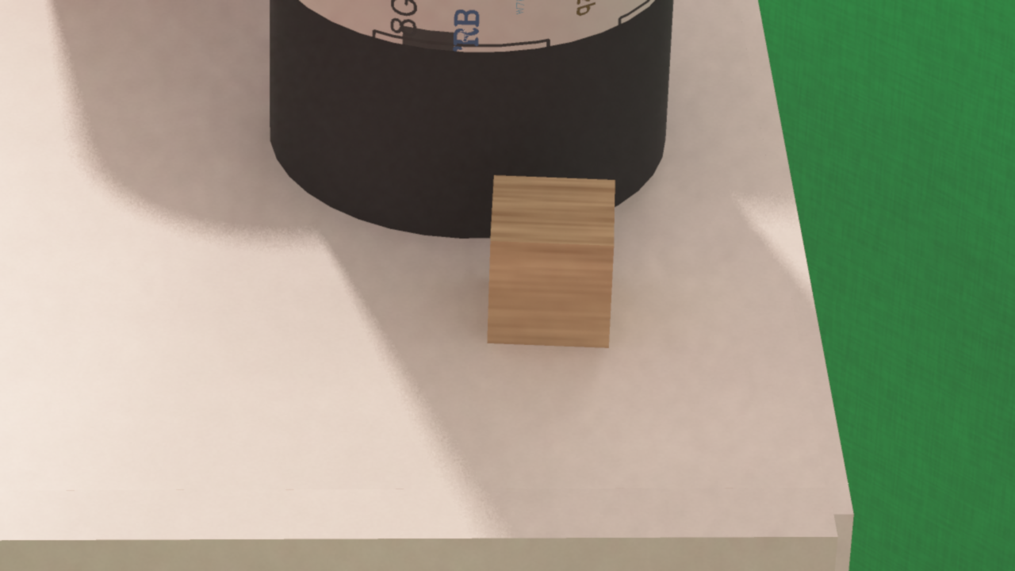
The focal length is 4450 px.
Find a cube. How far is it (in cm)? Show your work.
Pixel: (551, 262)
Edges: (548, 345), (554, 177)
Apparent size = √((554 - 548)² + (345 - 177)²) = 168 px
True size ≈ 3.0 cm
Depth = focal length × true size / apparent size = 4450 × 3.0 / 168 = 79.5 cm
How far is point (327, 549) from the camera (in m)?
0.743
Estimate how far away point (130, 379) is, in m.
0.780
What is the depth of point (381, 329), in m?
0.795
